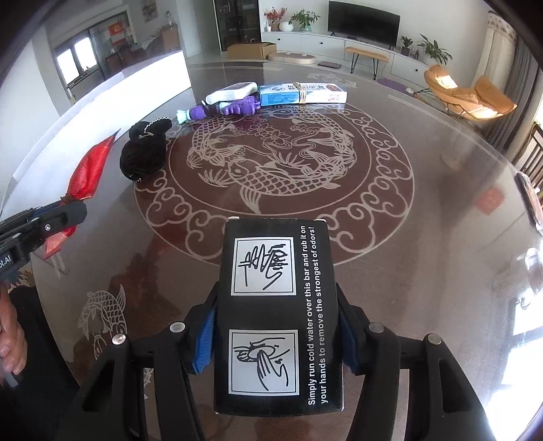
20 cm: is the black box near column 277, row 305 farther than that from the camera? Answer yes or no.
No.
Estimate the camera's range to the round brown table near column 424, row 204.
17.8 cm.
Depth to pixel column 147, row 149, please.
19.2 cm.
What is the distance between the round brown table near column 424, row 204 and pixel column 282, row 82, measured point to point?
34.6 cm.
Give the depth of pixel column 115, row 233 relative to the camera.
17.3 cm.
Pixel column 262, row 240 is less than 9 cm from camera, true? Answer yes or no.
No.
